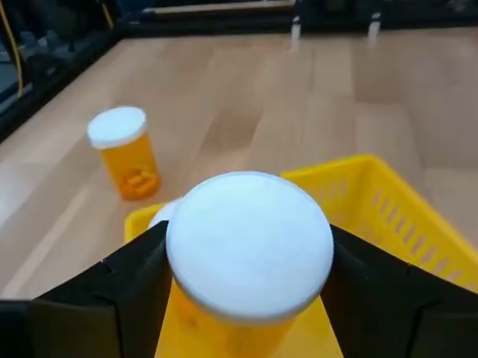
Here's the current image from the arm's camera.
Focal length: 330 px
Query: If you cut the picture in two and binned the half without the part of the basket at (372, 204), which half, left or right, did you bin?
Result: left
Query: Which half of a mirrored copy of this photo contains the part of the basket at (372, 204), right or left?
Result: left
